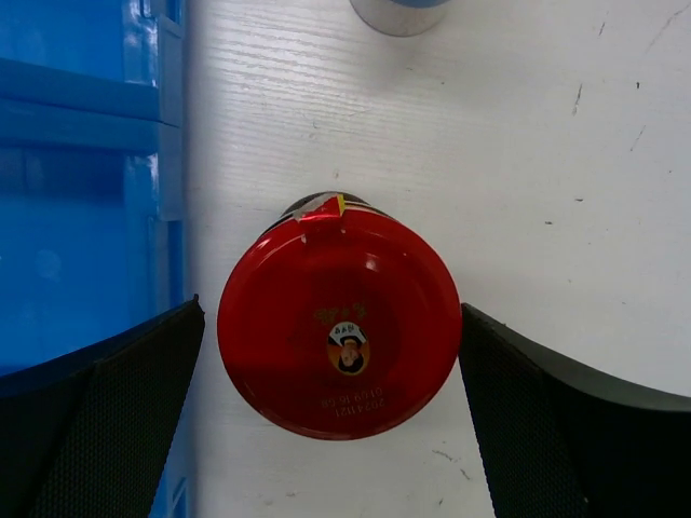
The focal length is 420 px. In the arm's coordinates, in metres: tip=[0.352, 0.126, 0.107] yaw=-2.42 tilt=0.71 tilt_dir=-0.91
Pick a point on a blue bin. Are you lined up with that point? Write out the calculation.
Blue bin: at (92, 210)
Spot straight below the gripper: (327, 312)
Gap right in the picture ≈ -0.127 m
Gap up in the picture ≈ 0.031 m
Picture right, in the arm's axes = (cos(yaw), sin(yaw)) = (cos(-2.42), sin(-2.42)) = (-0.751, -0.661)
Picture up, in the arm's axes = (-sin(yaw), cos(yaw)) = (0.661, -0.751)
Move = gap right × picture right + gap up × picture up = -0.127 × (-0.751, -0.661) + 0.031 × (0.661, -0.751) = (0.116, 0.061) m
Goal = tip + move = (0.352, 0.126) + (0.116, 0.061) = (0.468, 0.187) m
Length of the move = √(0.116² + 0.061²) = 0.131 m
Lined up (within 0.02 m)? 0.131 ≥ 0.02, so no
